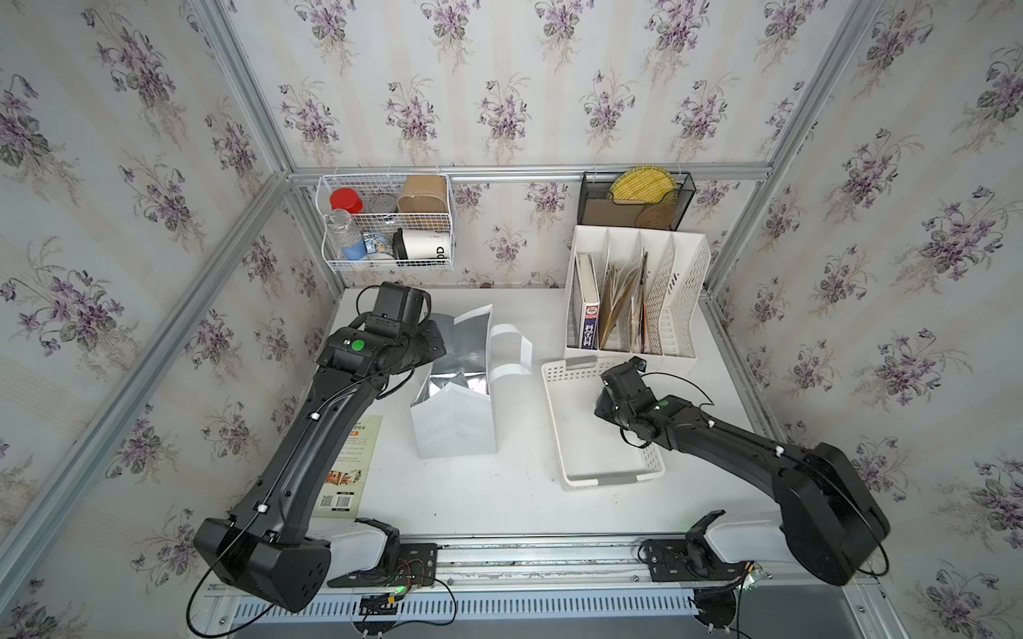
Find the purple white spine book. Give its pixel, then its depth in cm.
(587, 276), 90.8 cm
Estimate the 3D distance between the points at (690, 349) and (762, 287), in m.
0.284
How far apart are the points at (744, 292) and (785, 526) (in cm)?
82.7
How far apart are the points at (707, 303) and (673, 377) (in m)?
0.540
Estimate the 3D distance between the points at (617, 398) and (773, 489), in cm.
27.7
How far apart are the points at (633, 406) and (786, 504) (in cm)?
26.6
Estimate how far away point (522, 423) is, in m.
0.936
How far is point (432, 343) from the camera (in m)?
0.651
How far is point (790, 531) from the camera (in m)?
0.451
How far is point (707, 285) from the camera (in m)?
1.260
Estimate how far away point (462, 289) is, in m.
1.252
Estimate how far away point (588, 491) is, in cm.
83.1
